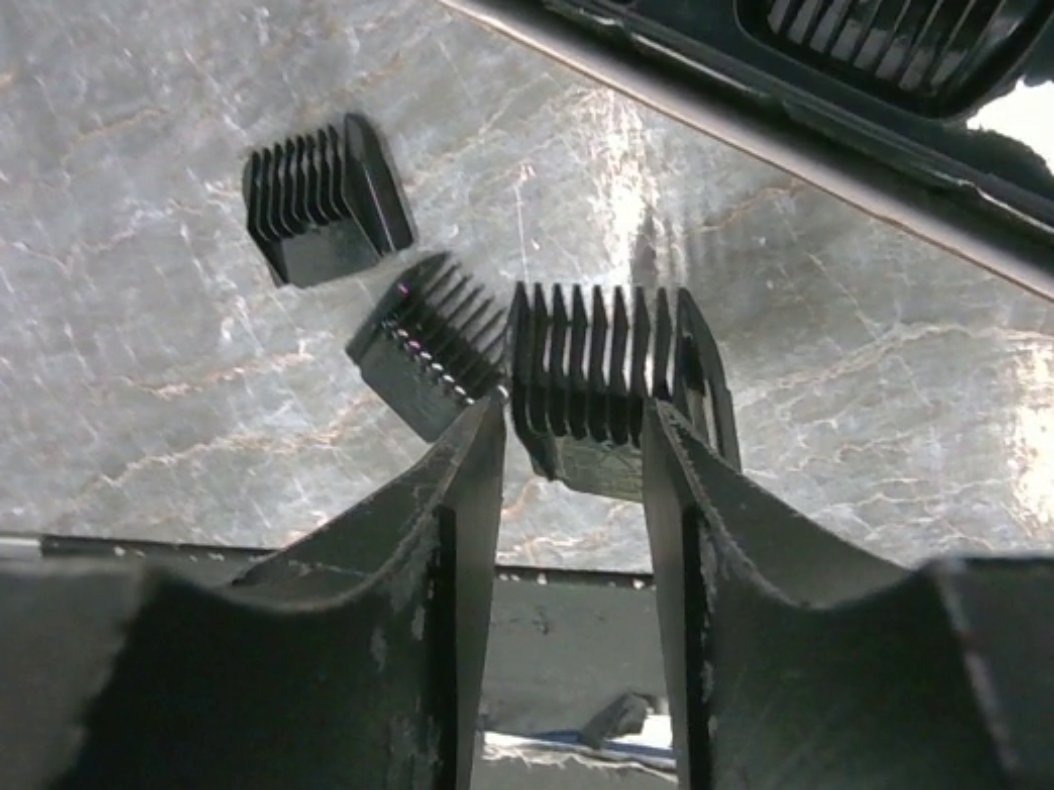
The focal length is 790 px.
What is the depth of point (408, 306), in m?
0.23
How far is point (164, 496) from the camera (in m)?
0.30
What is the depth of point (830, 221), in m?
0.20
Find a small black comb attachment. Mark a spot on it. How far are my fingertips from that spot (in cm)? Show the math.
Where the fingertips would meet: pixel (573, 419), depth ≈ 14.9 cm
Small black comb attachment: pixel (429, 348), depth ≈ 23.3 cm
Ahead = object depth − fingertip depth = 23.3 − 14.9 = 8.4 cm
Right of the fingertips ≈ -4.4 cm
Down from the fingertips ≈ -0.9 cm
Straight-line distance = √(ahead² + right² + down²) = √(8.4² + (-4.4)² + (-0.9)²) = 9.5 cm
